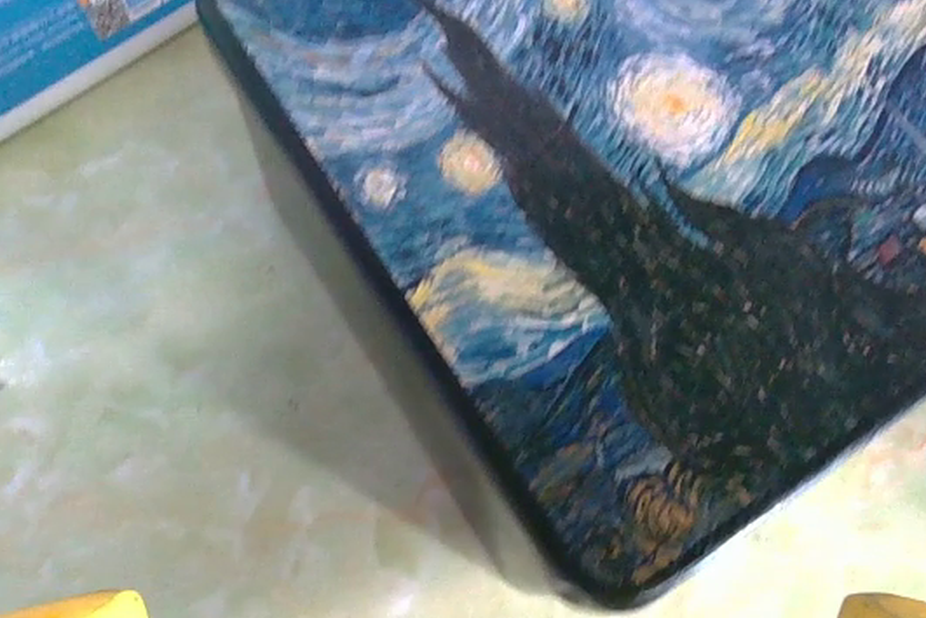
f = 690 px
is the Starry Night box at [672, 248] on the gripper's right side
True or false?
true

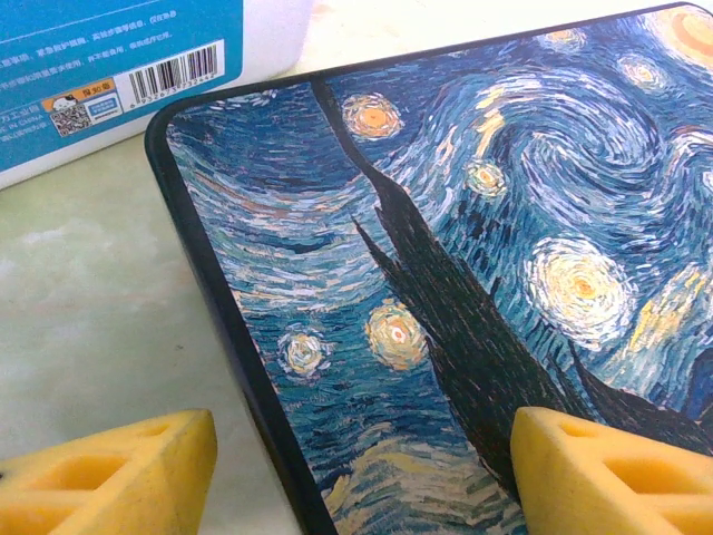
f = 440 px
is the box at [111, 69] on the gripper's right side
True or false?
false

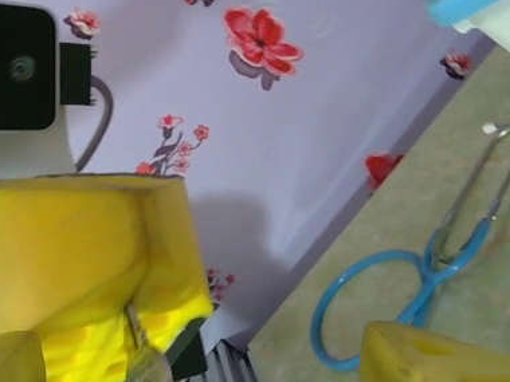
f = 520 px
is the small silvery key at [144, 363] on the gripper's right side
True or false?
false

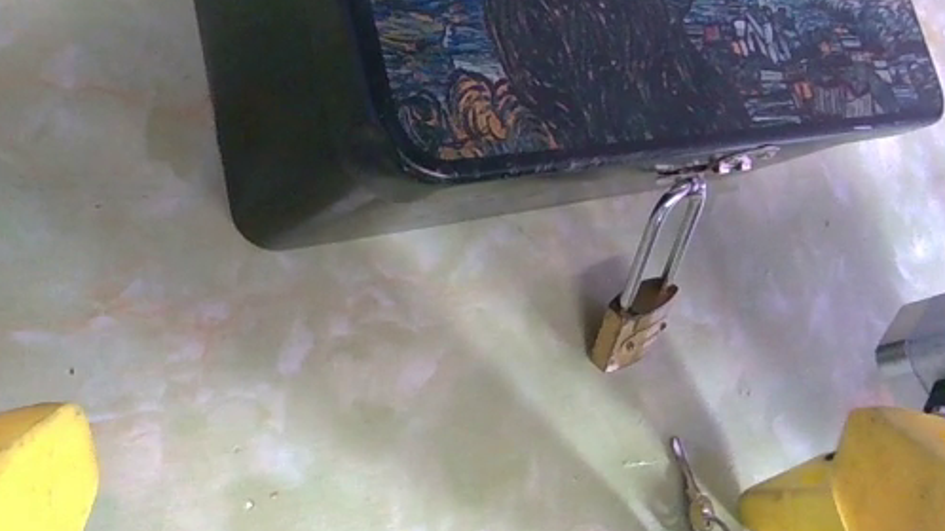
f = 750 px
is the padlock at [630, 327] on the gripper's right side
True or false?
true

